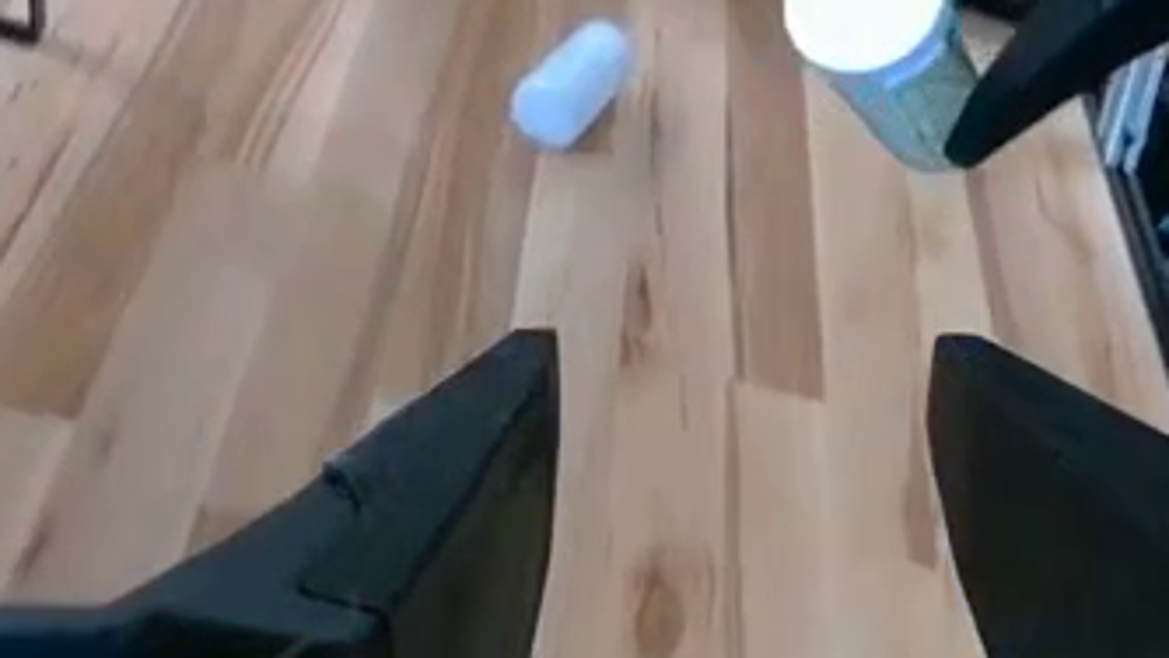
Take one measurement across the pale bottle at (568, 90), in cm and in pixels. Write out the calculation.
Actual size ≈ 6.8 cm
Edge pixels: (524, 134), (626, 33)
Size in pixels = sqrt((626 - 524)^2 + (134 - 33)^2) = 144 px
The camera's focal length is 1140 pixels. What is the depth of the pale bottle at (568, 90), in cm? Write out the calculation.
Depth = focal length * actual size / size in pixels = 1140 * 6.8 / 144 = 53.8 cm
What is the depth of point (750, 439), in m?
0.44
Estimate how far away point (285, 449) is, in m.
0.37
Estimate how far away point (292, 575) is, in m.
0.06
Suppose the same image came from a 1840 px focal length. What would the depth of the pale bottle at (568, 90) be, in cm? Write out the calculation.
Depth = focal length * actual size / size in pixels = 1840 * 6.8 / 144 = 86.9 cm
